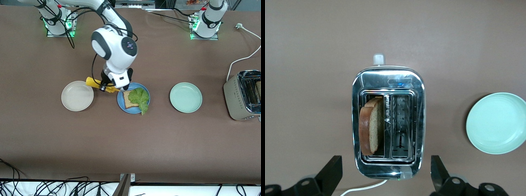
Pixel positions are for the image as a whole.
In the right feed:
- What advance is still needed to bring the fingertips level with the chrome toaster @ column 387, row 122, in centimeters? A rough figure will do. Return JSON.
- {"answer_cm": 17}
